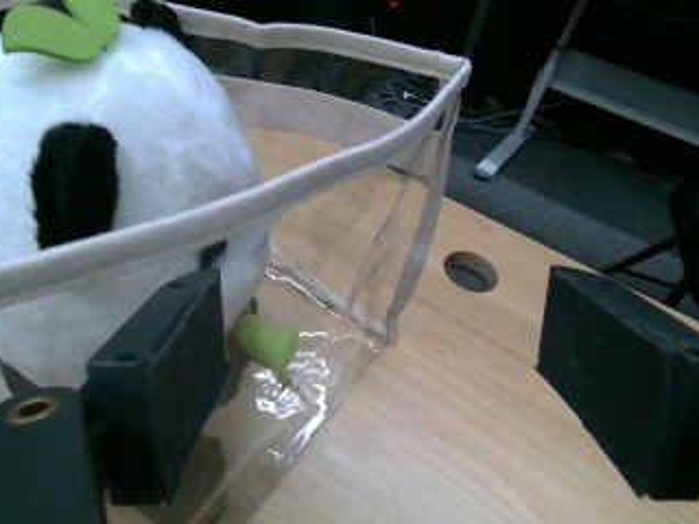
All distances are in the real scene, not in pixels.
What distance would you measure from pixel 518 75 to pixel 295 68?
1879mm

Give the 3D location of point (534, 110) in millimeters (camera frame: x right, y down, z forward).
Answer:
(690, -568, 1780)

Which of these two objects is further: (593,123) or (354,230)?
(593,123)

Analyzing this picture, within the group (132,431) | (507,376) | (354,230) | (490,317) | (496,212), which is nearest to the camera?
(132,431)

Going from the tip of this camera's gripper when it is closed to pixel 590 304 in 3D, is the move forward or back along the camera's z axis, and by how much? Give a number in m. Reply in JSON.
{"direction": "back", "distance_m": 0.028}

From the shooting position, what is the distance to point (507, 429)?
12.63 inches

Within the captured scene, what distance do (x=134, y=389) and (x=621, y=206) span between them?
1945 millimetres

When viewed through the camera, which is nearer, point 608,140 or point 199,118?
point 199,118

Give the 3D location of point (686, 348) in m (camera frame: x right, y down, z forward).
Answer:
(0.048, 0.012, 0.068)

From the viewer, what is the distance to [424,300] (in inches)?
15.27

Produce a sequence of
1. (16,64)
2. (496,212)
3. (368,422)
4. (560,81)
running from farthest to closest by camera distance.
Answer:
(560,81)
(496,212)
(368,422)
(16,64)

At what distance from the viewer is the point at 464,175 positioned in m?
1.670

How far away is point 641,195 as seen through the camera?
70.60 inches

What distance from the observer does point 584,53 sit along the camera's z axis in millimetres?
1670

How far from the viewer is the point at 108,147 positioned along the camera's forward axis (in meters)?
0.126

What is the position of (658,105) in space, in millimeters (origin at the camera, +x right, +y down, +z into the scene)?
(1063, -537, 1638)

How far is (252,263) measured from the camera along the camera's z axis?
191 mm

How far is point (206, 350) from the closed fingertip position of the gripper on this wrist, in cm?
4.3

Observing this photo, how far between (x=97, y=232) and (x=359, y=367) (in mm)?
236

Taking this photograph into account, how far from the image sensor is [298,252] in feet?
1.304

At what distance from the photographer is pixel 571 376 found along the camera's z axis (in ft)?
0.297

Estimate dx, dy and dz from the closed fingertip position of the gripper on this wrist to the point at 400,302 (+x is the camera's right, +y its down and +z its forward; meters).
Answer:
(0.027, 0.021, 0.208)

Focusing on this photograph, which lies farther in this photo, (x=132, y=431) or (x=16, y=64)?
(x=16, y=64)

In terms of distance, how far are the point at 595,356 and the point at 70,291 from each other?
0.421 feet

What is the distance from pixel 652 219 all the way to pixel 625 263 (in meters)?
0.761

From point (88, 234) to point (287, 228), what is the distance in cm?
29.4

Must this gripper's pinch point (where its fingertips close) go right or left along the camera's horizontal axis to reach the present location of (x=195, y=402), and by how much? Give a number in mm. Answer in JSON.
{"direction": "left", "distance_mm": 34}
